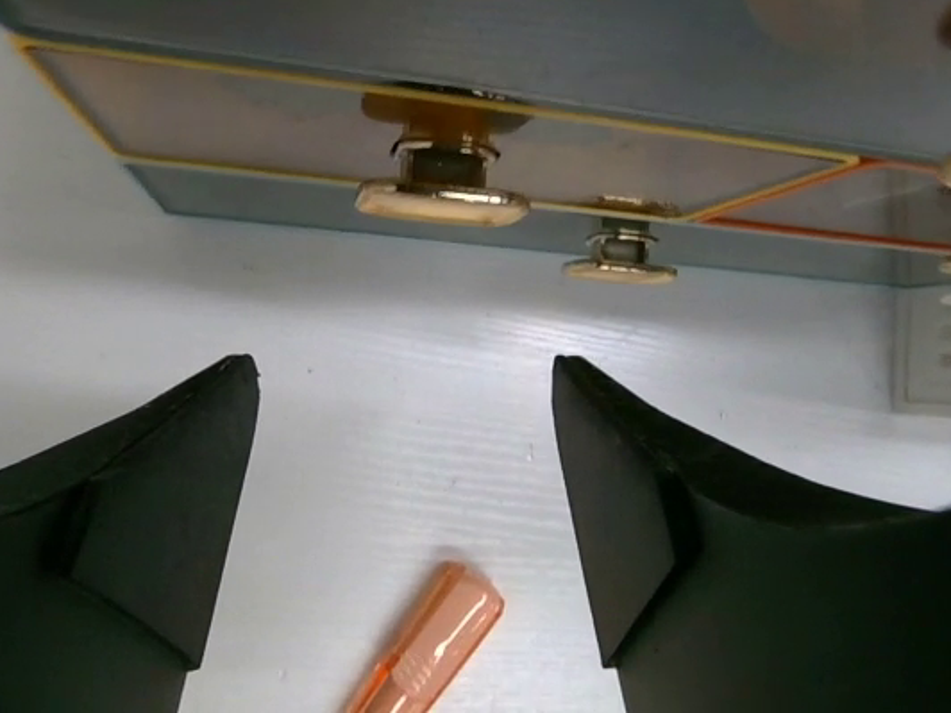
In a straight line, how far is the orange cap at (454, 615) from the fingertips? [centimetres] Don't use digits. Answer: Fifteen centimetres
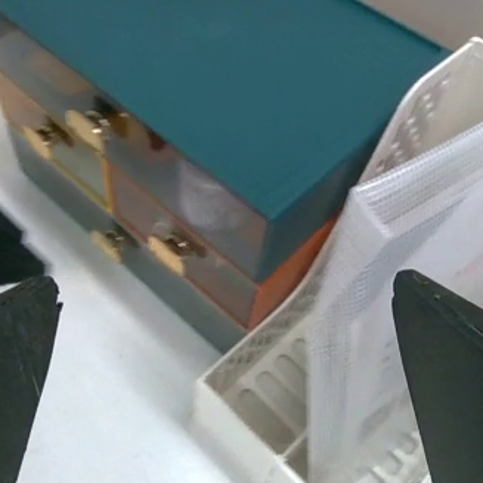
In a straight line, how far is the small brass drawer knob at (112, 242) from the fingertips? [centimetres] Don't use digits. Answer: Forty centimetres
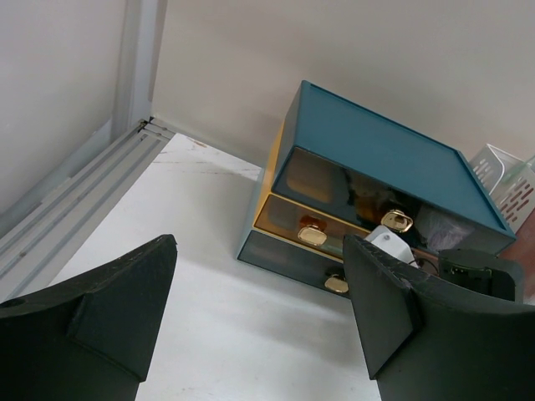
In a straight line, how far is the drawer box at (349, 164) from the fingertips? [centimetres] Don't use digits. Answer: Twenty-eight centimetres
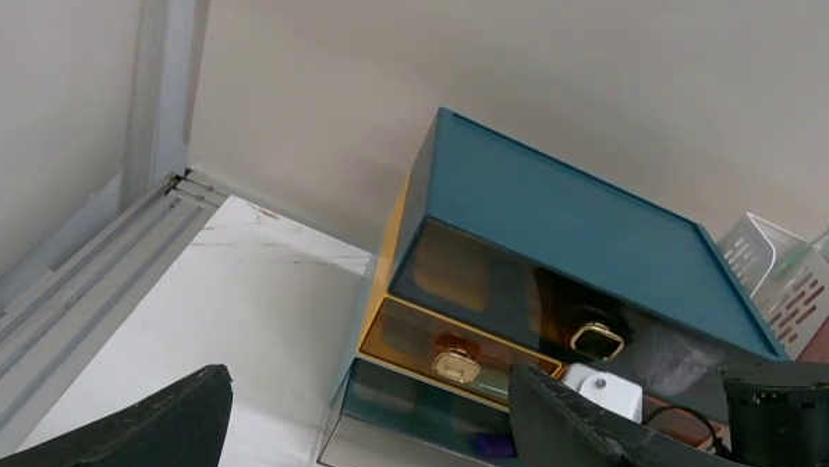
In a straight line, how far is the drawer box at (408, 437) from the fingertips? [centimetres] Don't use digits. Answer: Forty centimetres
